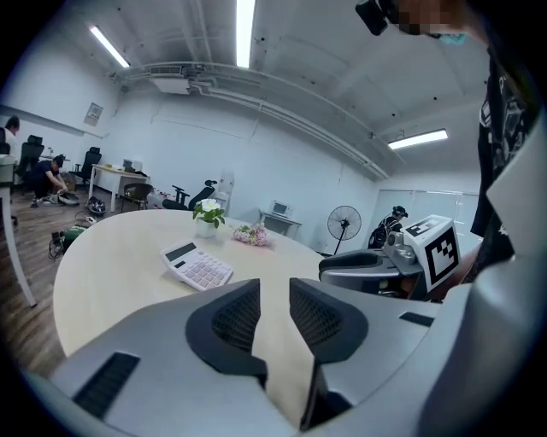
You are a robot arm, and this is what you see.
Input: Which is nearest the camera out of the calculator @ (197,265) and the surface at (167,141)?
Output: The calculator @ (197,265).
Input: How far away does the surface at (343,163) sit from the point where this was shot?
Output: 328.5 cm.
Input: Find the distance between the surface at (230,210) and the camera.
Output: Approximately 286.0 cm.
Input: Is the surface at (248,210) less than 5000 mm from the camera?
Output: yes
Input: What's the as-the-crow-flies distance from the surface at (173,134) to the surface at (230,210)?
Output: Straight line: 236.5 cm.
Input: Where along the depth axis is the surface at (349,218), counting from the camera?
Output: 288.1 cm, roughly.
